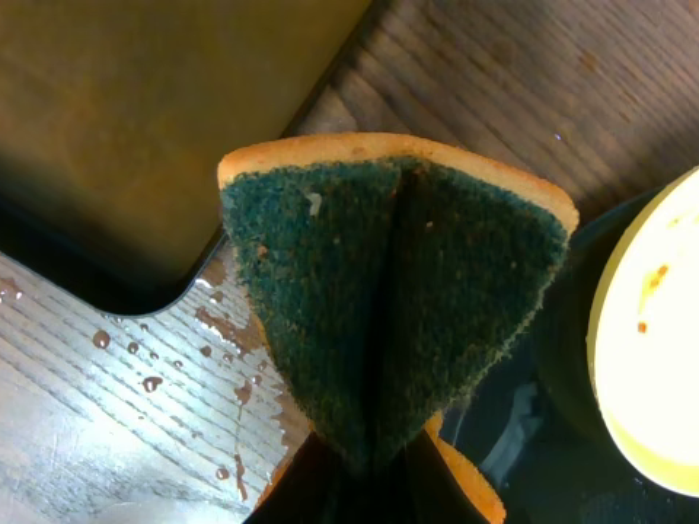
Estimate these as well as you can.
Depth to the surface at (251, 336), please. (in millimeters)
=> I'd estimate 226 mm.
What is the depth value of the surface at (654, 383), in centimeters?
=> Estimated at 23.6 cm.
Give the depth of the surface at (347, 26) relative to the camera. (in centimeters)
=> About 21.8 cm from the camera.
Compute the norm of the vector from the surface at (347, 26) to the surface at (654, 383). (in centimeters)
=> Around 23.4 cm.
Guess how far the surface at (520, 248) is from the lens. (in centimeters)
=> The depth is 6.8 cm.
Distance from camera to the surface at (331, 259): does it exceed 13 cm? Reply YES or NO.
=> NO
